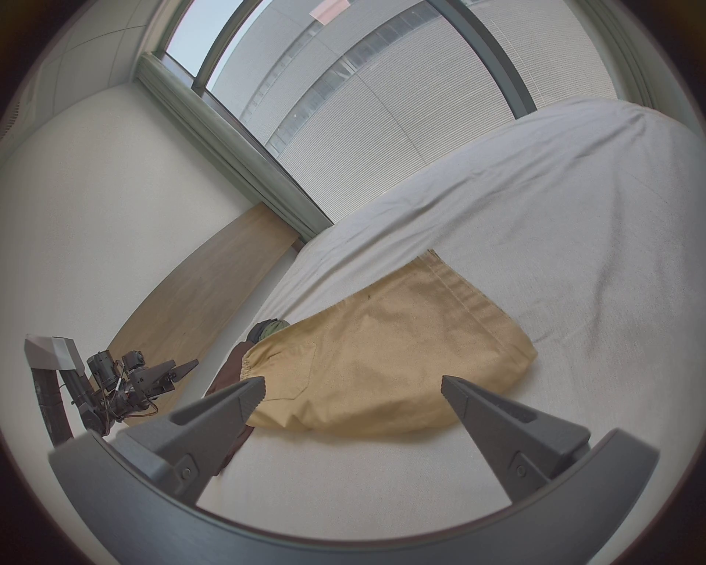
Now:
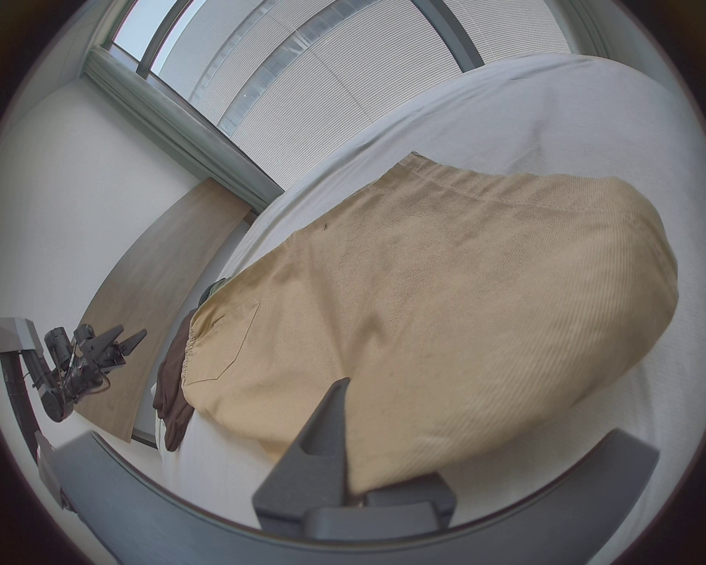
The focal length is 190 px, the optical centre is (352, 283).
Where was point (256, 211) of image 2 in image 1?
[304, 239]
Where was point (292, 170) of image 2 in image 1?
[341, 204]
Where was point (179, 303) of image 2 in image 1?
[224, 323]
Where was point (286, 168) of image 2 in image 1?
[336, 201]
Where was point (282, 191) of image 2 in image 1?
[331, 224]
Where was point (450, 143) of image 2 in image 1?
[521, 263]
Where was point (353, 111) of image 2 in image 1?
[405, 151]
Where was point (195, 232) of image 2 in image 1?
[245, 256]
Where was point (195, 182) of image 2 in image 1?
[248, 205]
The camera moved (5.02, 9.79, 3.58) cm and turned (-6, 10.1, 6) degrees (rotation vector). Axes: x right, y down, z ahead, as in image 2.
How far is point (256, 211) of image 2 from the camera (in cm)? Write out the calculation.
Match in image 1: (304, 239)
Lens distortion: too large to triangulate
Depth by eye ≈ 124.1 cm
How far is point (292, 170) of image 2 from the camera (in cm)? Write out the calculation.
Match in image 1: (341, 204)
Lens distortion: too large to triangulate
Depth by eye ≈ 111.8 cm
